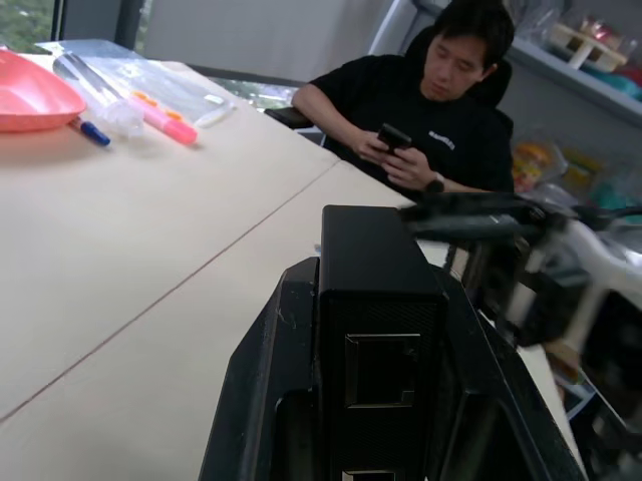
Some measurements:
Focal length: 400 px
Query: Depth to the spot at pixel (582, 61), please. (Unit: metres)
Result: Roughly 1.263 metres.
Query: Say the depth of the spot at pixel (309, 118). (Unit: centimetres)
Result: Approximately 107.0 centimetres.
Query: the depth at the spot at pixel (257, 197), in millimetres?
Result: 456 millimetres or so.
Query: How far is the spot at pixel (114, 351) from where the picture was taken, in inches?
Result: It's 9.0 inches away.
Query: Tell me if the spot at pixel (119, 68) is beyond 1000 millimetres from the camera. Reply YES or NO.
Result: NO
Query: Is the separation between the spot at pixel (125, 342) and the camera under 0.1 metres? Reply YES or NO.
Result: NO
